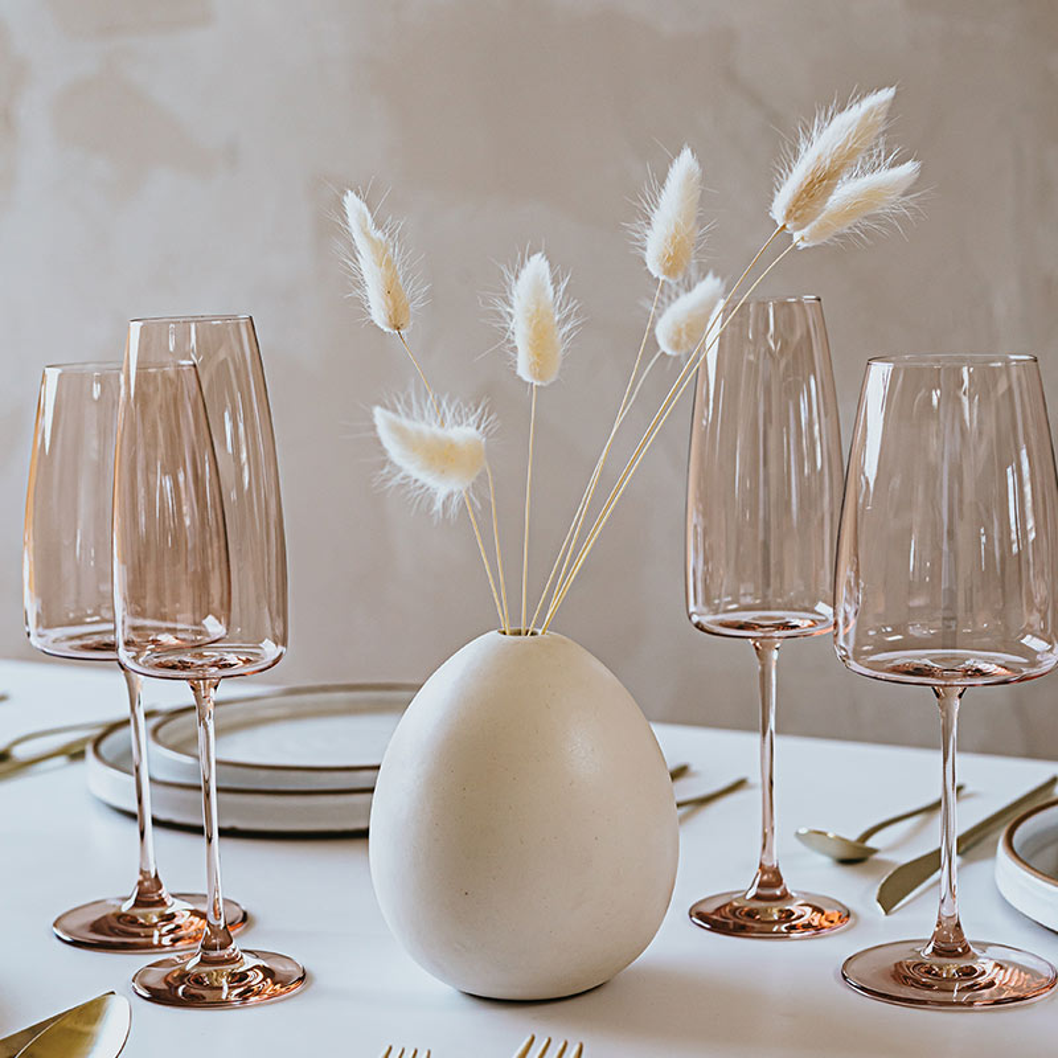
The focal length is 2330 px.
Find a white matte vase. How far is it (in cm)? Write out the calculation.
Pixel: (524, 823)
Edge pixels: (521, 638), (527, 997)
Size in pixels = sqrt((527 - 521)^2 + (997 - 638)^2) = 359 px
True size: about 12.7 cm
Distance from the camera = focal length * true size / size in pixels = 2330 * 12.7 / 359 = 82.4 cm
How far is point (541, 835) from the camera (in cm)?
81.3
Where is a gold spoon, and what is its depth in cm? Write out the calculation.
Pixel: (860, 841)
Edge pixels: (812, 851), (962, 790)
Size in pixels = sqrt((962 - 812)^2 + (851 - 790)^2) = 162 px
True size: about 6.8 cm
Distance from the camera = focal length * true size / size in pixels = 2330 * 6.8 / 162 = 97.8 cm
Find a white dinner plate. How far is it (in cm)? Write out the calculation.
Pixel: (265, 761)
Edge pixels: (90, 784), (384, 745)
Size in pixels = sqrt((384 - 90)^2 + (784 - 745)^2) = 297 px
True size: about 13.5 cm
Distance from the camera = focal length * true size / size in pixels = 2330 * 13.5 / 297 = 105.9 cm
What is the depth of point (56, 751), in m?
1.171
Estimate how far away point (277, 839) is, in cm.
101.9
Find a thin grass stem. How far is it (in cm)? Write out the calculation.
Pixel: (700, 344)
Edge pixels: (541, 598), (779, 225)
Size in pixels = sqrt((779 - 541)^2 + (598 - 225)^2) = 442 px
True size: about 17.3 cm
Distance from the camera = focal length * true size / size in pixels = 2330 * 17.3 / 442 = 91.2 cm
